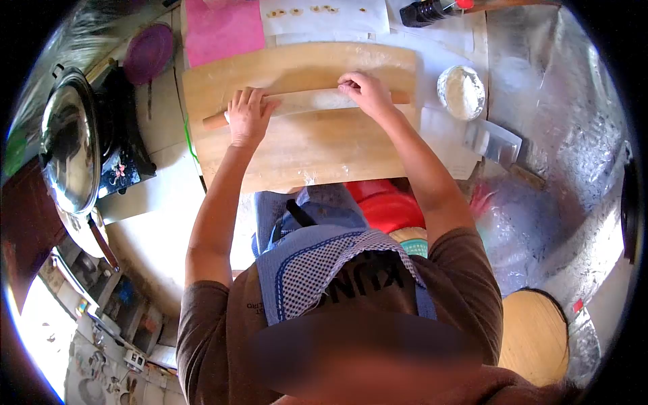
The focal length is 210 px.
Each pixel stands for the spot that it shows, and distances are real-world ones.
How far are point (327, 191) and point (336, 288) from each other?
19.57 inches

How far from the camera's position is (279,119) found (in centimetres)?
43.4

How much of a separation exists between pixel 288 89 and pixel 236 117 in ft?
0.455

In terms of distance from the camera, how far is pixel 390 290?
0.729 feet

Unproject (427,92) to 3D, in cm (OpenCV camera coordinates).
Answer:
(28.8, -31.7, 43.8)

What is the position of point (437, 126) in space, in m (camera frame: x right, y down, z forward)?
(0.332, -0.240, 0.484)

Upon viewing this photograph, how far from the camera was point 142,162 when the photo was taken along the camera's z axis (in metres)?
0.416

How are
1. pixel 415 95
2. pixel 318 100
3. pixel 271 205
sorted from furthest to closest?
1. pixel 271 205
2. pixel 415 95
3. pixel 318 100

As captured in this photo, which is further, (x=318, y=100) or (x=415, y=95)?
(x=415, y=95)

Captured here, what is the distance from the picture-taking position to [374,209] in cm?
93.1

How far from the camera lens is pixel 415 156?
1.117ft

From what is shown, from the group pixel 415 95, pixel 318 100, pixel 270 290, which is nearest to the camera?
pixel 270 290

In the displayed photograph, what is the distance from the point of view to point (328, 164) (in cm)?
51.2

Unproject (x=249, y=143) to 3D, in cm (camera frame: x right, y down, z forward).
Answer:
(-12.7, -12.2, 35.0)

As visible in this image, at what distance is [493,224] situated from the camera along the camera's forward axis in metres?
0.516

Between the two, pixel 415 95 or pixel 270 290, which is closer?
pixel 270 290

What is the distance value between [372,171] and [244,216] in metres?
1.183

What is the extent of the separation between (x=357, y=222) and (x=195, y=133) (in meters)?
0.487

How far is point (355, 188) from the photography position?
1179mm

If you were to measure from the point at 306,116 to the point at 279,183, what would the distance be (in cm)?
18.3

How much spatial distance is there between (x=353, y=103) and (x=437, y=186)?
0.236 m

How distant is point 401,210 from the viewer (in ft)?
3.192
